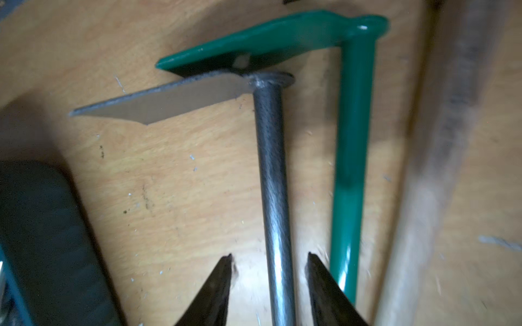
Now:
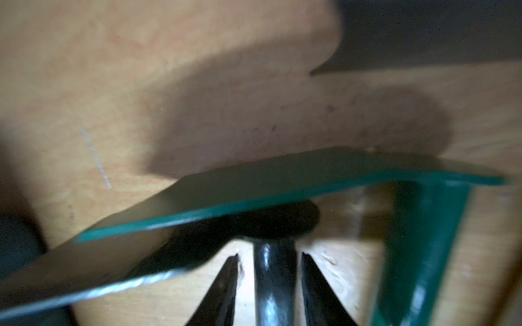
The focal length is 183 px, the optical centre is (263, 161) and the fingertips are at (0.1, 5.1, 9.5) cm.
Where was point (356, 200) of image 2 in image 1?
[321, 84]
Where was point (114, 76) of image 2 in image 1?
[143, 29]
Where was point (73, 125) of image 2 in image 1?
[107, 75]
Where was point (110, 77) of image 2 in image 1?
[140, 31]
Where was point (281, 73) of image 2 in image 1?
[265, 6]
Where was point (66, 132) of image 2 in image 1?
[101, 82]
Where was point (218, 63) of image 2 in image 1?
[222, 7]
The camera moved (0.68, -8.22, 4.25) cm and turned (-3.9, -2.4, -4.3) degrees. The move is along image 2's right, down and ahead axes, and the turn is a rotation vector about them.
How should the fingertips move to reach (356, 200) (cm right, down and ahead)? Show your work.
In image 1: (321, 84)
Lens distortion: small, but non-square pixels can throw off triangulation
Depth by eye ≈ 9.4 cm
Right of the camera = (x - centre x) * depth / focal length = (356 - 263) * 9.4 / 183 = 4.8 cm
Down from the camera = (y - centre y) * depth / focal length = (200 - 161) * 9.4 / 183 = 2.0 cm
Offset = (right, down, depth) - fingertips = (4.8, 2.0, 9.4) - (0.1, 5.1, 9.5) = (4.7, -3.1, -0.1) cm
If I closed now, would that point be between the fingertips? no
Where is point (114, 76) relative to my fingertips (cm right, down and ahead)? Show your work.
In image 1: (143, 29)
Lens distortion: small, but non-square pixels can throw off triangulation
Depth by eye ≈ 12.9 cm
Right of the camera ≈ -10.6 cm
Down from the camera ≈ -5.6 cm
Offset = (right, down, depth) - fingertips = (-10.6, -5.6, 12.9) - (0.1, 5.1, 9.5) = (-10.7, -10.7, 3.4) cm
If I closed now, would that point be between the fingertips? no
